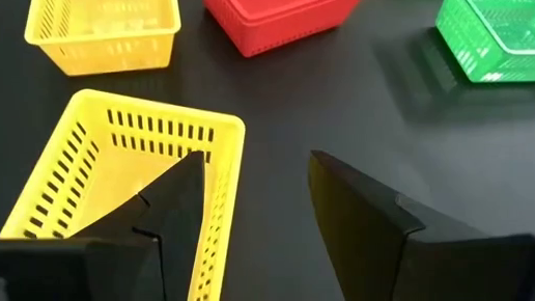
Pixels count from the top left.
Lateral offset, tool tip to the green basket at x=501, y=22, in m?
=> right by 0.299
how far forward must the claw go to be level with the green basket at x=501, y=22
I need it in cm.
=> 30.7
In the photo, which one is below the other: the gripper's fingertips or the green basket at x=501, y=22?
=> the gripper's fingertips
